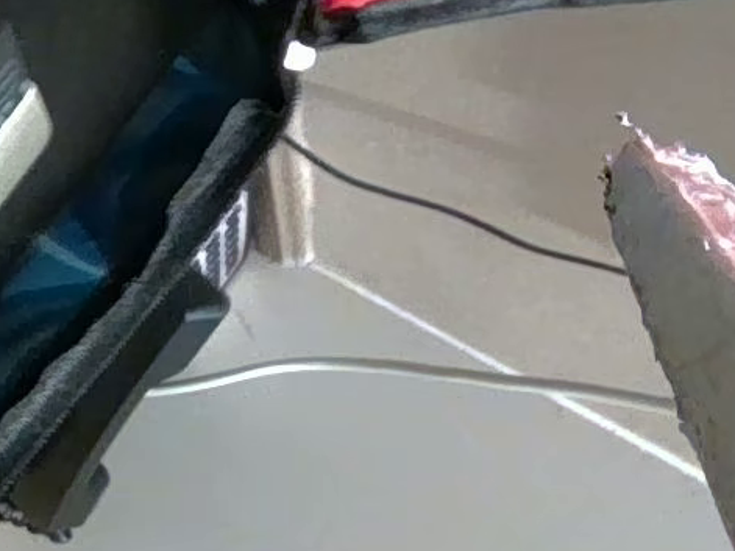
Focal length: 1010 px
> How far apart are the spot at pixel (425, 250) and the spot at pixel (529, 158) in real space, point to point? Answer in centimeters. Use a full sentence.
Taking depth into account, the spot at pixel (425, 250) and the spot at pixel (529, 158) are 14.5 centimeters apart.
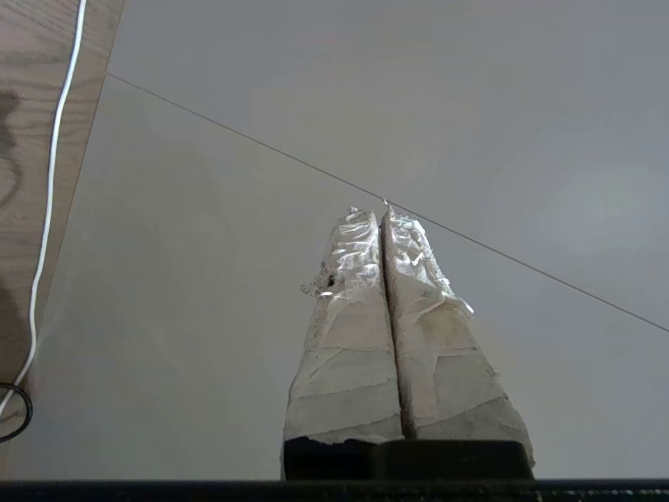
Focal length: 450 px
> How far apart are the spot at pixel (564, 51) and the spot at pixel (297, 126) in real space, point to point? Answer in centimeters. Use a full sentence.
Taking depth into account, the spot at pixel (564, 51) and the spot at pixel (297, 126) are 25.8 centimeters apart.
